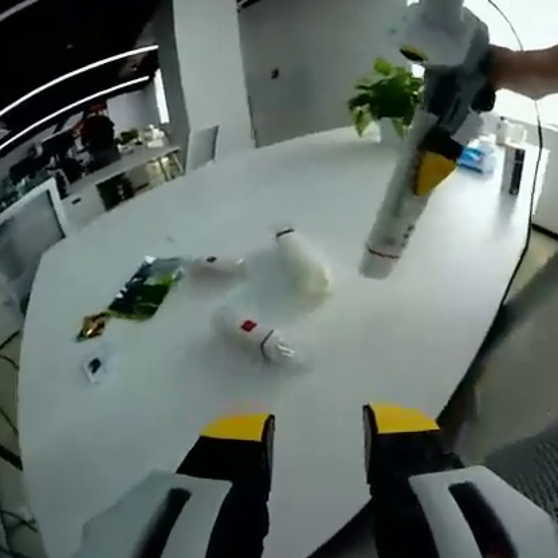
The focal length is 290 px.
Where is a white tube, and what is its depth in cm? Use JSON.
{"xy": [309, 271], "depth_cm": 36.4}
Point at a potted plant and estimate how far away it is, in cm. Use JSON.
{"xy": [386, 98], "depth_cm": 88.1}
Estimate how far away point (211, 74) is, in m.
2.12
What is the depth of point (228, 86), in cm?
232.5
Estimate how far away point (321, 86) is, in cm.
250.9
